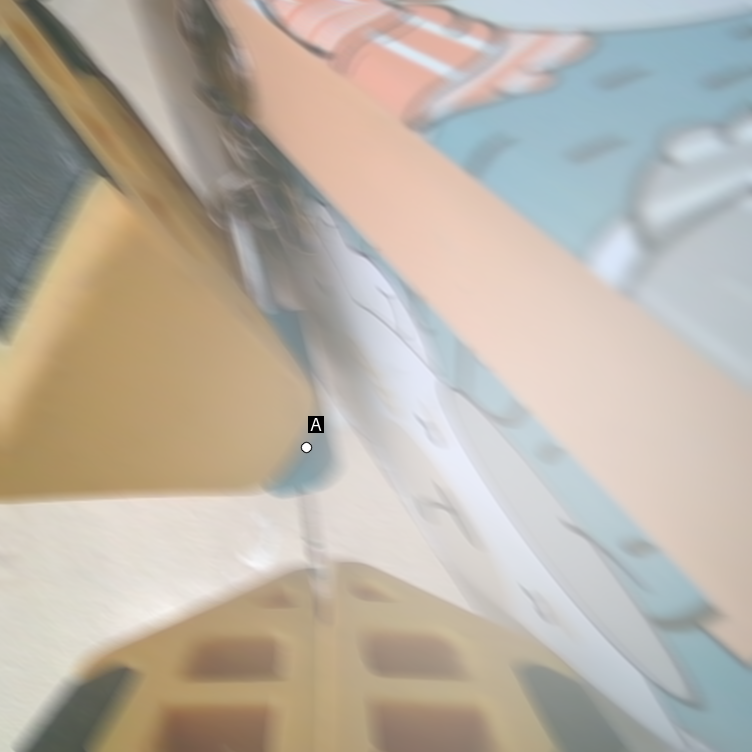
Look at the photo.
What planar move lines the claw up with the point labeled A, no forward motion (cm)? 0.3cm to the left and 2.5cm up
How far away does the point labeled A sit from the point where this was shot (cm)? ~8.4cm
